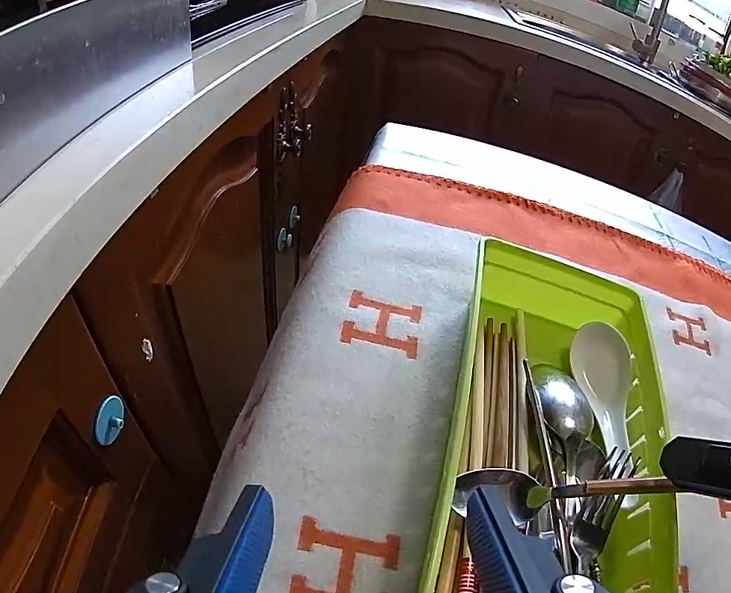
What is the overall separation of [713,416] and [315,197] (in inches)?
26.51

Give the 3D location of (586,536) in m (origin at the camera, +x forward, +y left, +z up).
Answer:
(0.178, -0.107, -0.109)

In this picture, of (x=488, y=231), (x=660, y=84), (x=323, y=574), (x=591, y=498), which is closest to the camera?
(x=323, y=574)

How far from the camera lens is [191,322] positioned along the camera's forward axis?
41.4 centimetres

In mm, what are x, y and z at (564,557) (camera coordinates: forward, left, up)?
(168, -91, -113)

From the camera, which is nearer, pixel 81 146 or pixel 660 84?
pixel 81 146

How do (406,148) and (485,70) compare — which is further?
(485,70)

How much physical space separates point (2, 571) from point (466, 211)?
1.405ft

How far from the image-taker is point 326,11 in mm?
588

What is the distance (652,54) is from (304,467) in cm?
143.5

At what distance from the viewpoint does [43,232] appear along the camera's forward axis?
0.558ft

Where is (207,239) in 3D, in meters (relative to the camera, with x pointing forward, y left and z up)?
(0.422, 0.150, 0.058)

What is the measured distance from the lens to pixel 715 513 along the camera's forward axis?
206mm

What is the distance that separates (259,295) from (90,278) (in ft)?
1.240

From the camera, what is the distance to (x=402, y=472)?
0.211 m

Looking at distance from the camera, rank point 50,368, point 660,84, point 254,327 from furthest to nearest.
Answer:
point 660,84, point 254,327, point 50,368

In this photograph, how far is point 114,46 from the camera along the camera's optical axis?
0.250 metres

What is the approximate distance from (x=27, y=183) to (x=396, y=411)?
244 millimetres

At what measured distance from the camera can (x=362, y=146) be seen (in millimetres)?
997

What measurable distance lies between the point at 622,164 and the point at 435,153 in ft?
2.181

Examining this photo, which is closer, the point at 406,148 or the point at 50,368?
the point at 50,368

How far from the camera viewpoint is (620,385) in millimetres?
248

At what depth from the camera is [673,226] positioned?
0.474m
